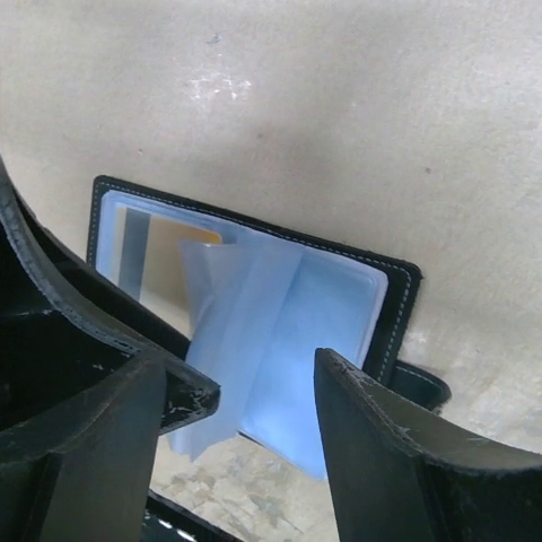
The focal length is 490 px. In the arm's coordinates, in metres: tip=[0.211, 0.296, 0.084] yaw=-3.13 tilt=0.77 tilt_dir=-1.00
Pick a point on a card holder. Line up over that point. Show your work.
Card holder: pixel (274, 294)
Going straight down, the gripper lands at: (306, 316)
Gap right in the image: about -0.013 m
Gap up in the image: about 0.008 m
Image right, in the arm's axes = (cos(yaw), sin(yaw)) = (cos(-3.13), sin(-3.13)) = (-1.000, -0.012)
Image up, in the arm's axes = (-sin(yaw), cos(yaw)) = (0.012, -1.000)
Move = gap right * image right + gap up * image up = -0.013 * (-1.000, -0.012) + 0.008 * (0.012, -1.000) = (0.013, -0.008) m
Goal = tip + move = (0.211, 0.296) + (0.013, -0.008) = (0.224, 0.288) m
Length of the move = sqrt(0.013^2 + (-0.008)^2) = 0.015 m
Lined up before the move (within 0.02 m)? 0.015 < 0.02, so yes
